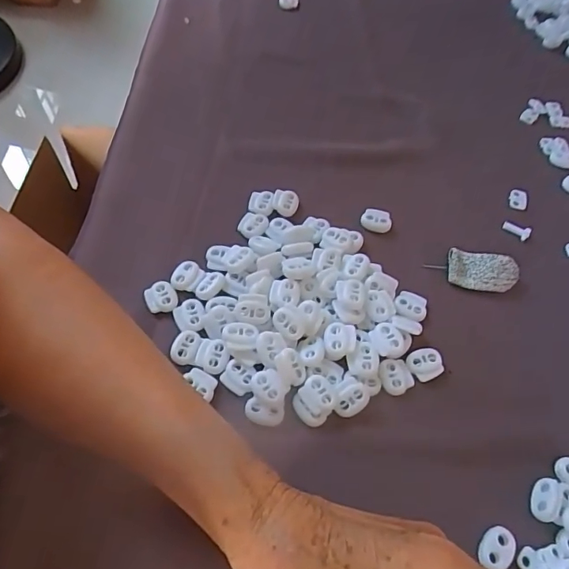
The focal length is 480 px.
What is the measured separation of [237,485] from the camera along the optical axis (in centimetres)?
20.0

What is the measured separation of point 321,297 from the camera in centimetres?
31.2

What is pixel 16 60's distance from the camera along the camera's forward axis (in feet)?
3.909

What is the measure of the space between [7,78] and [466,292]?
4.419ft

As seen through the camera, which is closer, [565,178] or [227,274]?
[227,274]

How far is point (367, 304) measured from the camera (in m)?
0.306

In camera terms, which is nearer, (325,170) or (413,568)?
(413,568)

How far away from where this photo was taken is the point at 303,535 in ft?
0.610

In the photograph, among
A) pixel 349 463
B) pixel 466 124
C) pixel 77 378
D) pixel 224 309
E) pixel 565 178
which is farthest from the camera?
pixel 466 124

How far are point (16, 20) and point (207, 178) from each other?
1.225 meters

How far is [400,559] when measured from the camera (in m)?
0.181

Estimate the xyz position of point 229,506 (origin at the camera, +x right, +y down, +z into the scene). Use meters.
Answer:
(-0.022, 0.090, 0.194)

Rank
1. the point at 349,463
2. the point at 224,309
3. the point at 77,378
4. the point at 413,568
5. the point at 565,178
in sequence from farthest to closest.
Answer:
the point at 565,178 → the point at 224,309 → the point at 349,463 → the point at 77,378 → the point at 413,568

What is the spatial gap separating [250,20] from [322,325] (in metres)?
0.419

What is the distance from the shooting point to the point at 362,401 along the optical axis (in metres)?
0.278

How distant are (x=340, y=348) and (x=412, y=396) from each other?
5.2 cm

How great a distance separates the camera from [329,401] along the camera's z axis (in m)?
0.272

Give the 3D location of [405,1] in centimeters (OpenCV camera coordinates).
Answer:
(14.5, -34.1, 57.6)

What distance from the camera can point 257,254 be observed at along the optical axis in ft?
1.075

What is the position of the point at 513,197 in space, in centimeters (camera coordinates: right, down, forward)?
(18.1, -6.9, 37.9)

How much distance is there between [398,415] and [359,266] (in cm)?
9.9

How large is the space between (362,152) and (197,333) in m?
0.205
